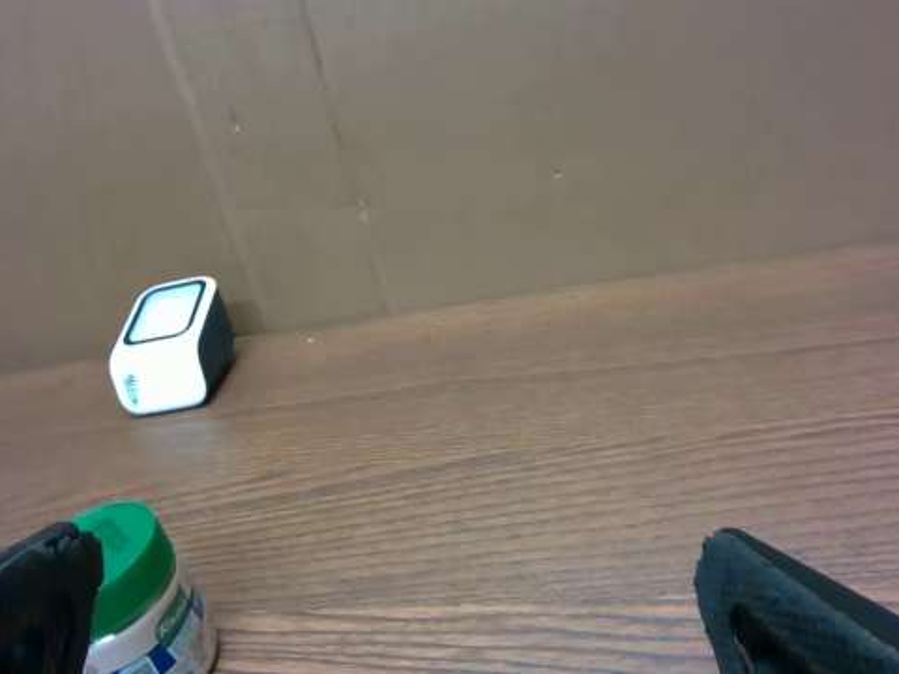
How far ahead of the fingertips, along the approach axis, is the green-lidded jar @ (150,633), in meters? 0.113 meters
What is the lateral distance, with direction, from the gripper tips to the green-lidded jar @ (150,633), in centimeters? left 11.4 centimeters
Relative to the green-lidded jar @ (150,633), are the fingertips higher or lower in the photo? higher
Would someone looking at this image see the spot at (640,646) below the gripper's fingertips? yes
